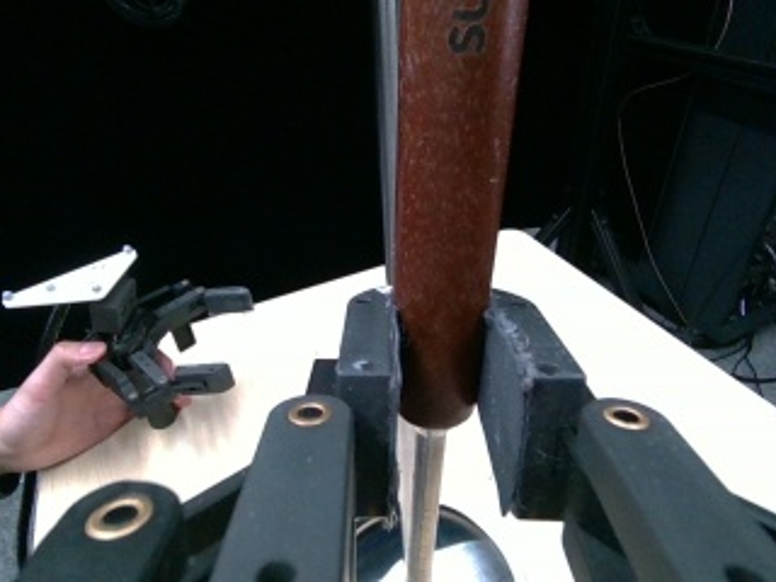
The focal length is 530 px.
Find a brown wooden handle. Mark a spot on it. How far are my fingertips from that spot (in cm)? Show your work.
Where the fingertips would meet: at (426, 321), depth ≈ 11.2 cm
Brown wooden handle: at (461, 35), depth ≈ 7.2 cm
Forward = object depth - fingertip depth = 7.2 - 11.2 = -4.0 cm
Right of the fingertips ≈ 0.2 cm
Down from the fingertips ≈ -4.2 cm
Distance = √(forward² + right² + down²) = √((-4.0)² + 0.2² + (-4.2)²) = 5.8 cm
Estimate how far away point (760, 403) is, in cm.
47.2
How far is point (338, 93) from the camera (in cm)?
91.5
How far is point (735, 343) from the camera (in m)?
1.527
